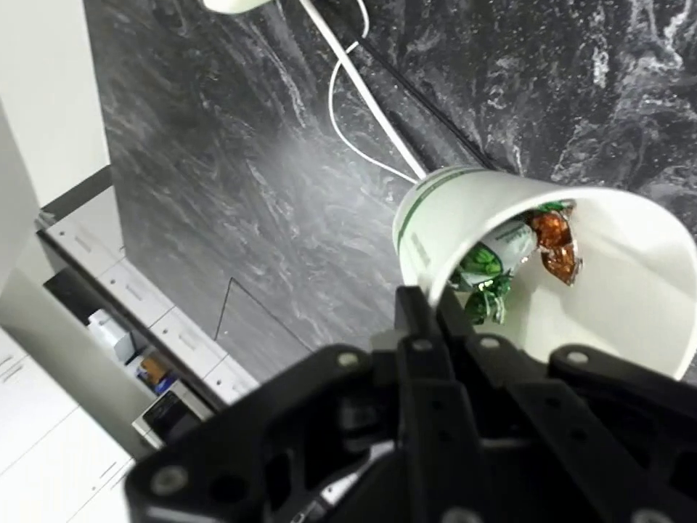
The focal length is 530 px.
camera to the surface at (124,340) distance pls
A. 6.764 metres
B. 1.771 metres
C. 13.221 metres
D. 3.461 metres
D
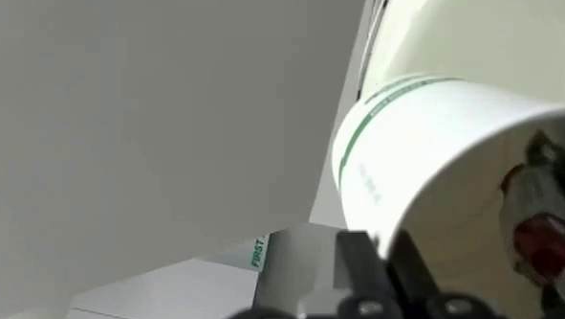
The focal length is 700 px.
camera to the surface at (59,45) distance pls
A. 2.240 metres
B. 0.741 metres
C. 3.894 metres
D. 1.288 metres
B
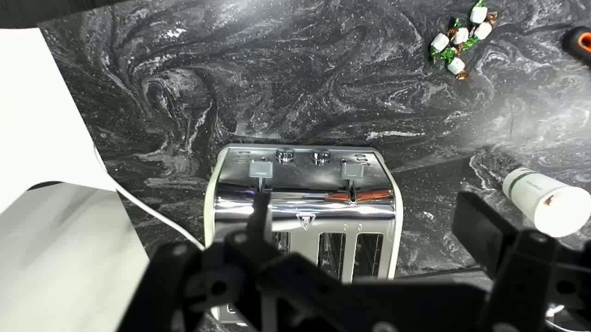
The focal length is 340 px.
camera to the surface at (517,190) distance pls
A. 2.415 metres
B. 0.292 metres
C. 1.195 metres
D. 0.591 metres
D
